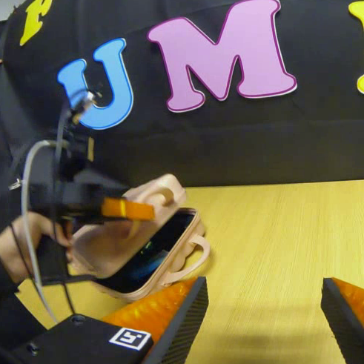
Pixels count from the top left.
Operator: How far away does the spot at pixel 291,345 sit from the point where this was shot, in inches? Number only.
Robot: 10.0
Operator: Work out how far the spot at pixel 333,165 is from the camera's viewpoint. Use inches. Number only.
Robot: 22.7
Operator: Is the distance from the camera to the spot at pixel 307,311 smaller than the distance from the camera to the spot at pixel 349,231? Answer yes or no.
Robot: Yes.
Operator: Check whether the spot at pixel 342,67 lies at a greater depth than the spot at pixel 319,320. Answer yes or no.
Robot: Yes.
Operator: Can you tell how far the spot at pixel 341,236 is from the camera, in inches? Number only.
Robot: 16.6
